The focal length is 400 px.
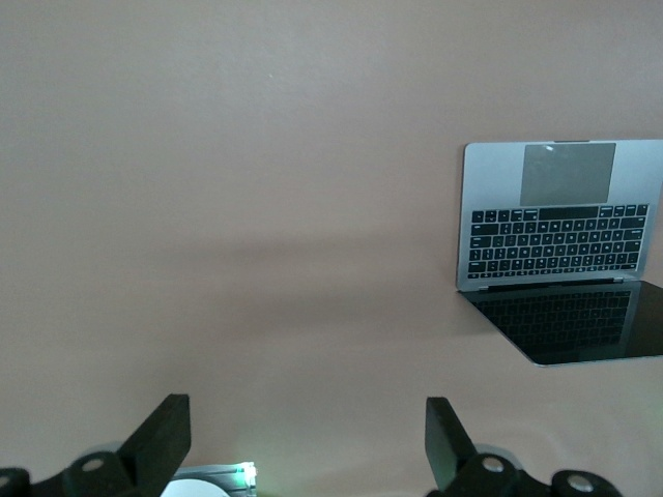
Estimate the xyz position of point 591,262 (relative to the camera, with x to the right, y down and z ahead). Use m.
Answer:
(0.385, 0.014, 0.598)

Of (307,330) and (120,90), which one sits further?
(307,330)

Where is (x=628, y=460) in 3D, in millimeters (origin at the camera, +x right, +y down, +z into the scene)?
(525, 371, 713)

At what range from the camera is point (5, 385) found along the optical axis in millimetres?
547

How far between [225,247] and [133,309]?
15.2 centimetres

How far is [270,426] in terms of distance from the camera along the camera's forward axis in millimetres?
611

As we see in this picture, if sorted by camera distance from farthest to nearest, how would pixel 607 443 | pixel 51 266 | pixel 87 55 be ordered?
pixel 607 443, pixel 51 266, pixel 87 55

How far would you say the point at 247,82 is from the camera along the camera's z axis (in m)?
0.483

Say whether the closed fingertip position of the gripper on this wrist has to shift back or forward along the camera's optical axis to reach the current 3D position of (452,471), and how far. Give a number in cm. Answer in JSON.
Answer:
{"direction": "back", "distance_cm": 4.9}

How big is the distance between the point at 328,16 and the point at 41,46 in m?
0.327

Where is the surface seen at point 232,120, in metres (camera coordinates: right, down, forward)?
(-0.126, -0.163, 0.493)

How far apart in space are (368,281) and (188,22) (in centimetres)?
39.1

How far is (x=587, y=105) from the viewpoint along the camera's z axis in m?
0.540

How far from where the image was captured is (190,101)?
0.482m

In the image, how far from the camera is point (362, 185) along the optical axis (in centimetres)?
53.3

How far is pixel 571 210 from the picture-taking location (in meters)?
0.572

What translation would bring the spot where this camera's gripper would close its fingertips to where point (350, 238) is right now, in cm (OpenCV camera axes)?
(3.2, -8.2, 38.6)

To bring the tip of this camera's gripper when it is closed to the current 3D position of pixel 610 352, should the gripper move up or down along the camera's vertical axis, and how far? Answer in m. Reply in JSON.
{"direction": "down", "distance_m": 0.046}

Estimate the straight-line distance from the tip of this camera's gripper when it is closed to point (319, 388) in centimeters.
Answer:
46.2

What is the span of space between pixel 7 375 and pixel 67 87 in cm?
39.3

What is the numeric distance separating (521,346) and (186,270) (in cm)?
42.2

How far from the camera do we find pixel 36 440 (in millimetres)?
573

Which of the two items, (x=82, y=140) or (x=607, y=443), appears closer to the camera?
(x=82, y=140)

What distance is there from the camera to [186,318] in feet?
1.811

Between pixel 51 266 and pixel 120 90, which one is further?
pixel 51 266

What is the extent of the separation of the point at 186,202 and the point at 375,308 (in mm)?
295

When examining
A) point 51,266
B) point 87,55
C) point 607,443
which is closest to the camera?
point 87,55
